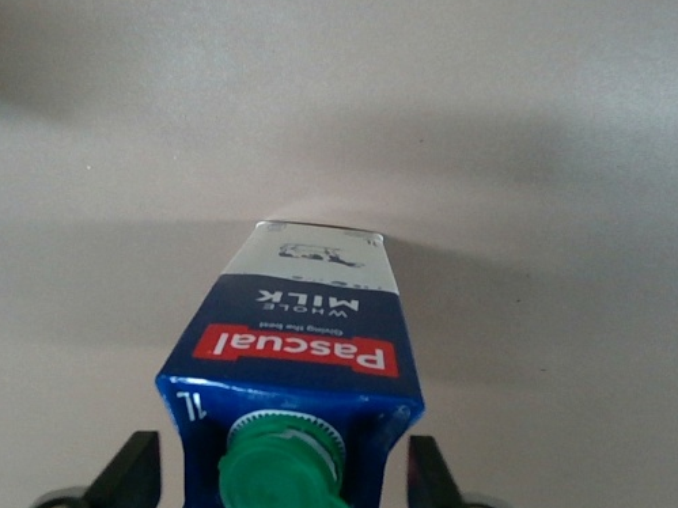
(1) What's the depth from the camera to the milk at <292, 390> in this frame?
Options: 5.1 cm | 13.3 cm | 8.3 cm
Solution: 13.3 cm
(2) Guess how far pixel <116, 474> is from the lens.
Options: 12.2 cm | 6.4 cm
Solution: 12.2 cm
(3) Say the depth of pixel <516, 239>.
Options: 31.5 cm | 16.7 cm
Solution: 31.5 cm
